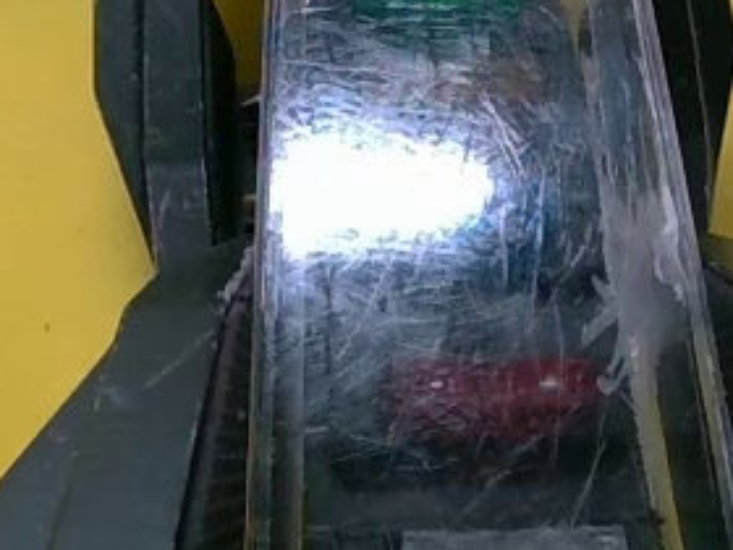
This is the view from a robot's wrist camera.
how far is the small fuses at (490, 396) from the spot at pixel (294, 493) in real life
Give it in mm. Somewhere around 17 millimeters.
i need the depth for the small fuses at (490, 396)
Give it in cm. That's 8.3 centimeters.
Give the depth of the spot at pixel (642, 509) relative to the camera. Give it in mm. It's roughly 79 millimeters from the lens.
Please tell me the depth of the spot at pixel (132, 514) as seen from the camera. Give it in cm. Depth: 6.3 centimeters.
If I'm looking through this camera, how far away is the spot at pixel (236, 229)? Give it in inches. The depth is 4.7 inches.
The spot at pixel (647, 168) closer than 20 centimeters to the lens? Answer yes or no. Yes
